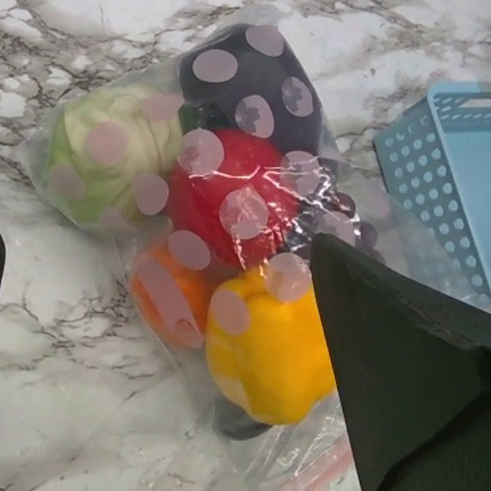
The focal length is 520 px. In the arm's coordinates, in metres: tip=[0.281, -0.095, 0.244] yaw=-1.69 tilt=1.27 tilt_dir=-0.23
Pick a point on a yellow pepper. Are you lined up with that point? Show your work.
Yellow pepper: at (264, 345)
Going straight down, the gripper lands at: (54, 326)
Offset right in the image ≈ 0.100 m
Offset up in the image ≈ -0.018 m
Image right, in the arm's axes = (cos(yaw), sin(yaw)) = (cos(-1.69), sin(-1.69)) = (-0.119, -0.993)
Image up, in the arm's axes = (-sin(yaw), cos(yaw)) = (0.993, -0.119)
Move = offset right * image right + offset up * image up = 0.100 * (-0.119, -0.993) + (-0.018) * (0.993, -0.119) = (-0.030, -0.097) m
Target = tip + move = (0.281, -0.095) + (-0.030, -0.097) = (0.251, -0.192) m
Distance to move = sqrt((-0.030)^2 + (-0.097)^2) = 0.102 m
Lined up (within 0.02 m)? 0.102 >= 0.02, so no
